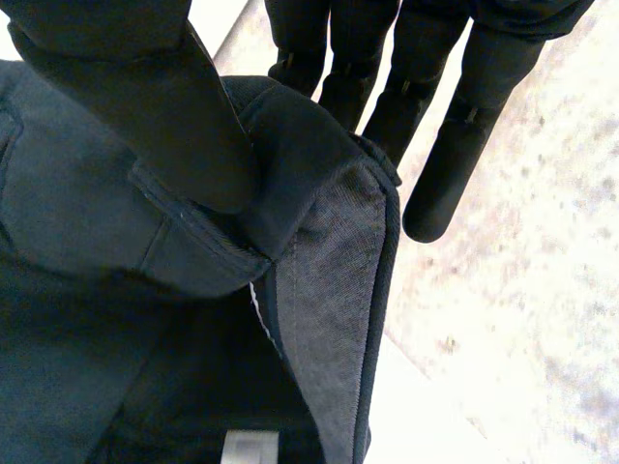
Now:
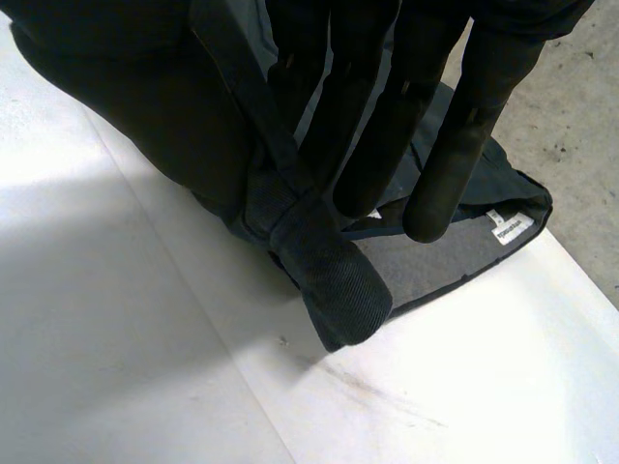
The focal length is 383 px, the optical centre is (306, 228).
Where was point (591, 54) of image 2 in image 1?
[455, 272]
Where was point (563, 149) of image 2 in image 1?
[453, 340]
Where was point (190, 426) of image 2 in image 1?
out of view
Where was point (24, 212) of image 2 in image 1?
out of view
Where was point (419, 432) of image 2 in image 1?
out of view
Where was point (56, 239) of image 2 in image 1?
out of view
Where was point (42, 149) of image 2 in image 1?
out of view
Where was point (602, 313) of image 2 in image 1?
out of view
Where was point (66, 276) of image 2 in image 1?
out of view
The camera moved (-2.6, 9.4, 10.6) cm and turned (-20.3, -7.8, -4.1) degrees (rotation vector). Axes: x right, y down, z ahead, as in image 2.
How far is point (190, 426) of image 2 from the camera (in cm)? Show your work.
In image 1: out of view, so can't triangulate
Depth by eye ≈ 10.6 cm
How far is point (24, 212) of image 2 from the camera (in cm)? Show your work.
In image 1: out of view, so can't triangulate
Depth by eye ≈ 11.0 cm
